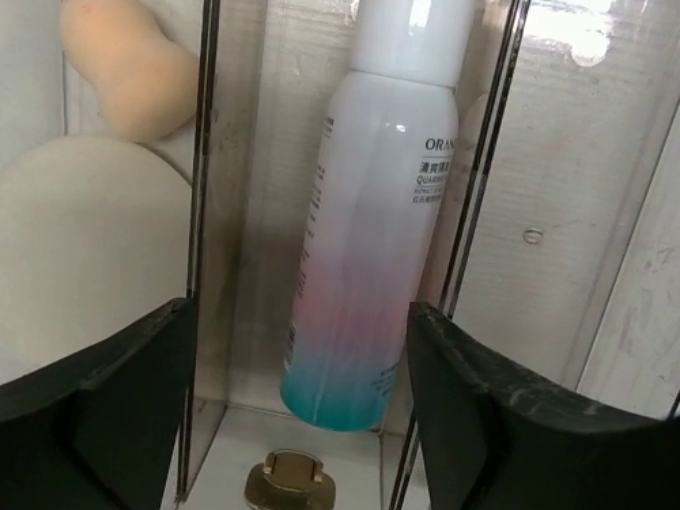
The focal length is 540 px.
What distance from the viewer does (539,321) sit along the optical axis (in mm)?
230

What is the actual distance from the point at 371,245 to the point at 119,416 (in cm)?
10.0

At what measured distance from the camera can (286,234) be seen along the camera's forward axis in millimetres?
225

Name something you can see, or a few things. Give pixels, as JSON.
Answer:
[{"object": "clear three-compartment organizer box", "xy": [573, 193]}]

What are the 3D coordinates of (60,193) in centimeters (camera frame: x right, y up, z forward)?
(-9.4, 2.1, 17.6)

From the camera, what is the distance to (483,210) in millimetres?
215

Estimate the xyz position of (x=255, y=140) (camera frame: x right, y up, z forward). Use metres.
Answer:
(-0.034, 0.046, 0.212)

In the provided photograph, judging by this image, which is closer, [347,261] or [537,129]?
[347,261]

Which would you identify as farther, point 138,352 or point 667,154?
point 667,154

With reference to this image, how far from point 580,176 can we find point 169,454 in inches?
6.88

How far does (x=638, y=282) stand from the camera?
0.724 feet

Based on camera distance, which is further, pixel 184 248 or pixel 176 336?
pixel 184 248

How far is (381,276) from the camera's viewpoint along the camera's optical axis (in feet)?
0.584

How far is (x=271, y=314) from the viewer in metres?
0.238

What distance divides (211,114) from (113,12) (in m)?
0.058

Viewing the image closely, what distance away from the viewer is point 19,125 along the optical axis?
21.7 centimetres

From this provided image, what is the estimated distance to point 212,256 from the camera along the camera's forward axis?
18.9 centimetres

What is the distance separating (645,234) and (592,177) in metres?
0.033
